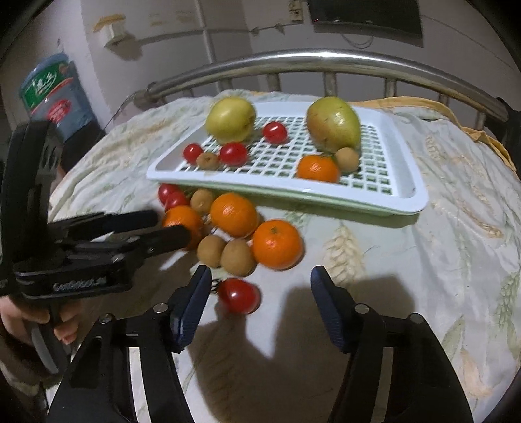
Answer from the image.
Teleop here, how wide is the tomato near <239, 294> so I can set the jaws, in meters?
The real-world width of the tomato near <239, 294> is close to 0.029 meters.
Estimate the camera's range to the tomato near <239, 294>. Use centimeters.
The estimated depth of the tomato near <239, 294> from the camera is 11.9 centimeters.
